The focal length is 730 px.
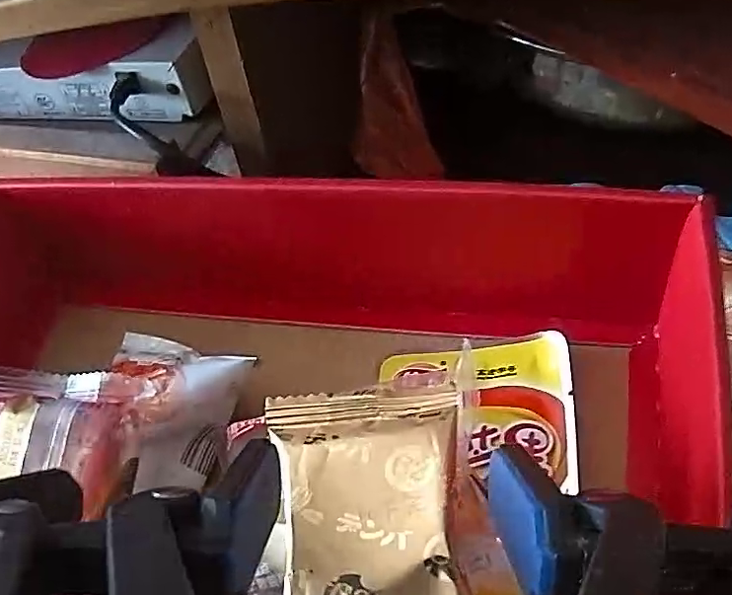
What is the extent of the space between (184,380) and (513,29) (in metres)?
0.209

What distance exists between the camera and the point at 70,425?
0.212 metres

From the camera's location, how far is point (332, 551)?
0.173m

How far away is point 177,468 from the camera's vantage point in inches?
9.32

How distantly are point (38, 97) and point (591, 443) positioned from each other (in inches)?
12.50

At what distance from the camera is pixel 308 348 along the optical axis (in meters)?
0.284

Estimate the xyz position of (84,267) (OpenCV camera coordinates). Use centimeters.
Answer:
(-12.3, -1.3, 30.6)

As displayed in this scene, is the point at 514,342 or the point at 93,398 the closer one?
the point at 93,398

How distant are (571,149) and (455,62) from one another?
0.268 feet

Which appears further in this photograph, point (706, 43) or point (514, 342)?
point (706, 43)

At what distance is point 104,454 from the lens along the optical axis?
0.209 meters

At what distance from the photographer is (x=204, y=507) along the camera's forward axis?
0.334ft

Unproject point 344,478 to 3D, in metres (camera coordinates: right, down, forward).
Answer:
(-0.005, 0.046, 0.183)

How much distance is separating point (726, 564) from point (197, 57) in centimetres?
31.6

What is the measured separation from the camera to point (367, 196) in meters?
0.240

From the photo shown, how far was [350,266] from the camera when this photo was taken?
267 millimetres

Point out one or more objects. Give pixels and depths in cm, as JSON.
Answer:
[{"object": "yellow packet", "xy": [495, 403], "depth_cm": 25.0}, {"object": "red box", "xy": [337, 245], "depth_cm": 26.0}, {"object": "tan packet", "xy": [377, 521], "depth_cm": 17.5}]

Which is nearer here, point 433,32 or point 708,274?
point 708,274
